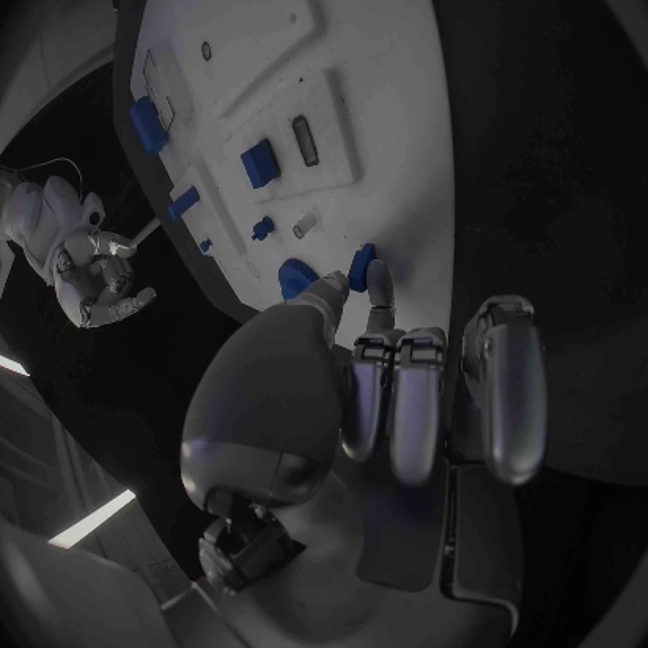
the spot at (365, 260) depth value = 4.6 inches.
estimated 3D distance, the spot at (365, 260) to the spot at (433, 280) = 1.6 inches.
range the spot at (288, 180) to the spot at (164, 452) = 57.1 inches.
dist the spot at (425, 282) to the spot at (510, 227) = 2.2 inches.
